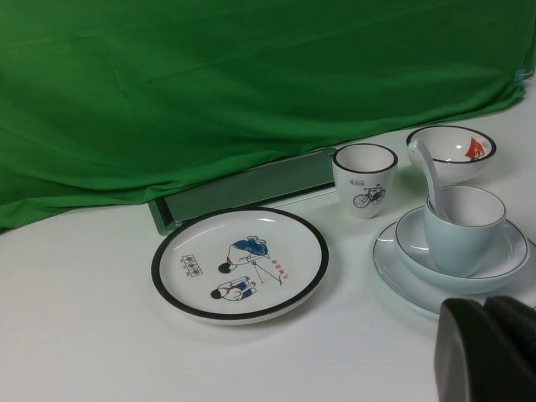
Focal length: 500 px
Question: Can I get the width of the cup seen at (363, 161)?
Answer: About 6.7 cm

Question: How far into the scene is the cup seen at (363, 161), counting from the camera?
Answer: About 62.3 cm

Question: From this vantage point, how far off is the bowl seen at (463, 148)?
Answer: About 69.7 cm

